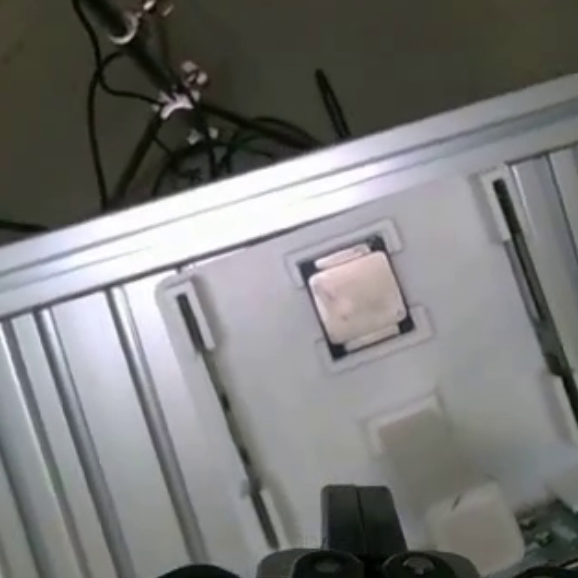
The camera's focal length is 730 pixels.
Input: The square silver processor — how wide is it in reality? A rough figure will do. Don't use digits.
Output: Four centimetres
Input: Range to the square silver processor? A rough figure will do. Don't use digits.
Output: Thirty-seven centimetres
